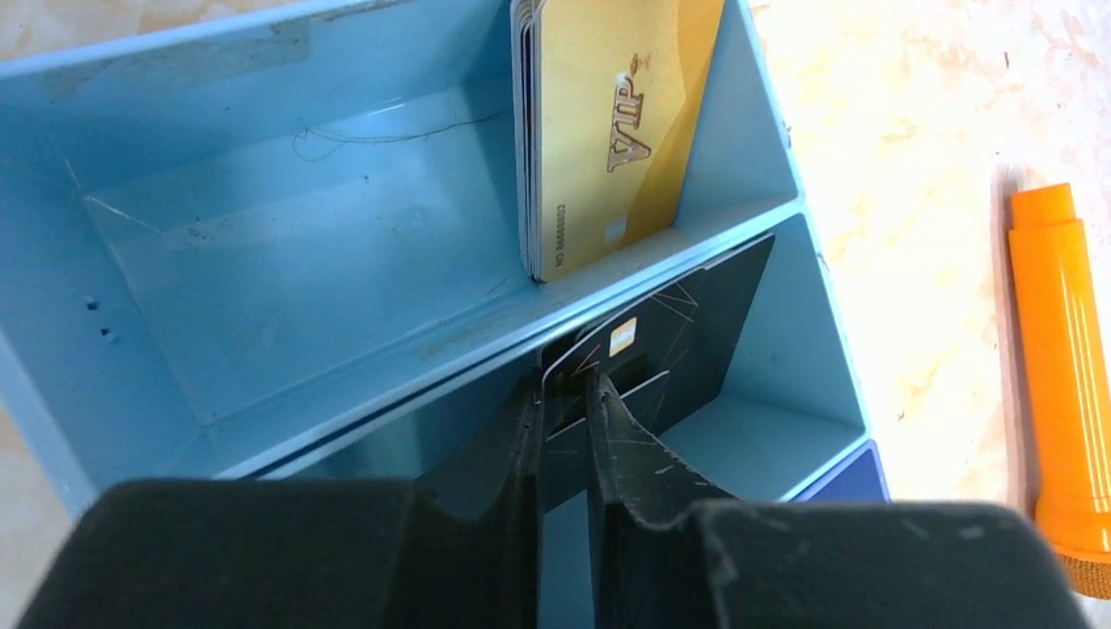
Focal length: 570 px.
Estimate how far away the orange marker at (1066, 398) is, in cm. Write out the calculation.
True span ≈ 23.0 cm
Endpoints: (1047, 187), (1085, 594)
Span in the image = sqrt((1085 - 1047)^2 + (594 - 187)^2) = 409 px
Depth = focal length * true span / span in the image = 570 * 23.0 / 409 = 32.1 cm
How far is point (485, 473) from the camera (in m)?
0.082
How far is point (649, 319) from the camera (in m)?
0.150
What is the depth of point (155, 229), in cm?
15.0
